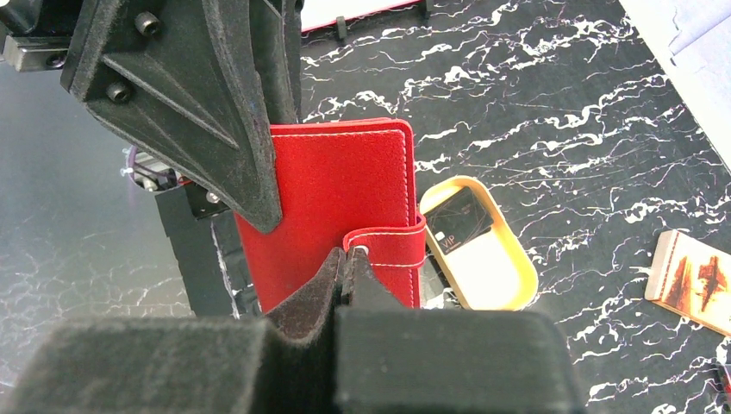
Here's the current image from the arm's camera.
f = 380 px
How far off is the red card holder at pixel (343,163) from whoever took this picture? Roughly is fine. ~13 cm
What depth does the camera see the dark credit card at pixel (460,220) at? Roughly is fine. ~51 cm
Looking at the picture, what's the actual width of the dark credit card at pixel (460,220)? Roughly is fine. ~8 cm
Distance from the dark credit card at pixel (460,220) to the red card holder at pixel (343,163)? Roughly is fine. ~40 cm
